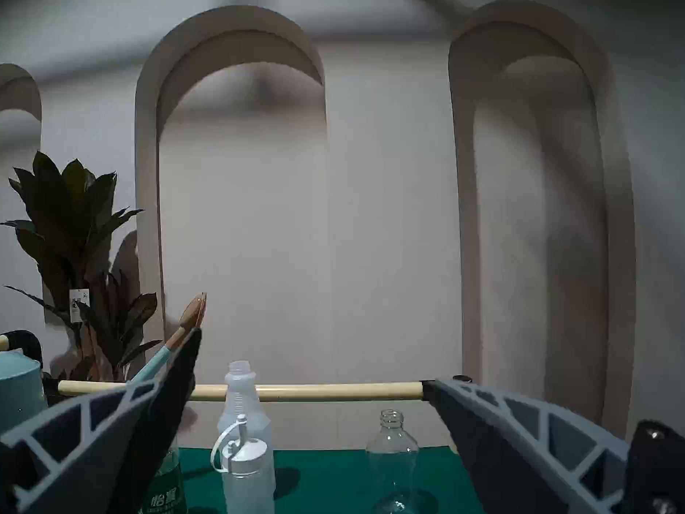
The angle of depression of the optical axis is 1 deg.
